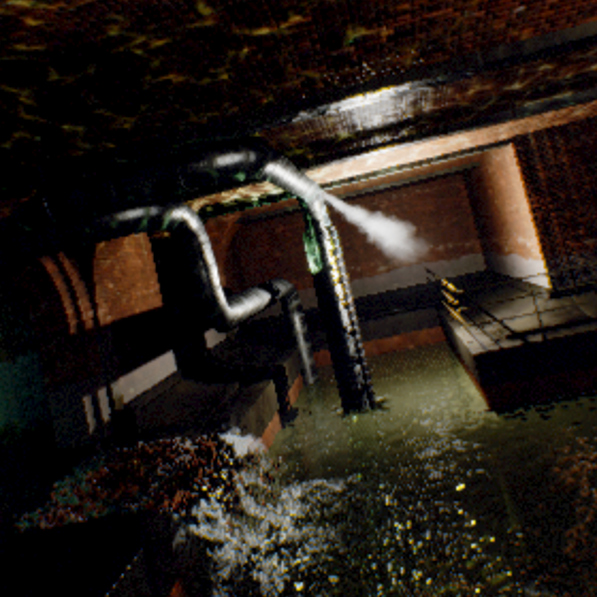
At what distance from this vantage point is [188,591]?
9432 millimetres

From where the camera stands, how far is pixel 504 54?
6862 millimetres

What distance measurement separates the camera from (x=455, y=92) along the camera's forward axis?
34.3ft

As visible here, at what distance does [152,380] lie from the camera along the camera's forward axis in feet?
51.5

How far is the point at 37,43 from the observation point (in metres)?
4.82

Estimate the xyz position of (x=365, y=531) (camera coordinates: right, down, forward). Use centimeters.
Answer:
(177, 608, 1971)

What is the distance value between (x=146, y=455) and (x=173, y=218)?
4.25 m

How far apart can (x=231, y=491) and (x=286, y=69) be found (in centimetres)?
794

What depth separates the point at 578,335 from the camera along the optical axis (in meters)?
14.4

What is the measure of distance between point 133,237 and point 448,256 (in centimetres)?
1434

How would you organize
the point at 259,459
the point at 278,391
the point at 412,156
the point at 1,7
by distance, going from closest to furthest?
the point at 1,7 < the point at 259,459 < the point at 412,156 < the point at 278,391

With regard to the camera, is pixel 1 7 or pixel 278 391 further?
pixel 278 391

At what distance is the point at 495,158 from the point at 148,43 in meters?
15.1

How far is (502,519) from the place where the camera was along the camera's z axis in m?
17.2

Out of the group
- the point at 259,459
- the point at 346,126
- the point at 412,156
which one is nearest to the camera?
the point at 346,126

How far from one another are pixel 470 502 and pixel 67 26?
17.9 m

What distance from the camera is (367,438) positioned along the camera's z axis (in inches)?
681

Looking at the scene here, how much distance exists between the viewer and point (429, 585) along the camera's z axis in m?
16.8

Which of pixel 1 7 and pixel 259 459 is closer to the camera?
pixel 1 7

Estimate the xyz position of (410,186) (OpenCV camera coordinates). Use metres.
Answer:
(4.37, -4.51, 26.54)

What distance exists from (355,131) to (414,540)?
12168 mm

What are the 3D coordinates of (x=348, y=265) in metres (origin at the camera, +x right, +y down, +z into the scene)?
(1.95, -1.46, 27.12)

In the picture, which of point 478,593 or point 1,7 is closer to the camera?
point 1,7
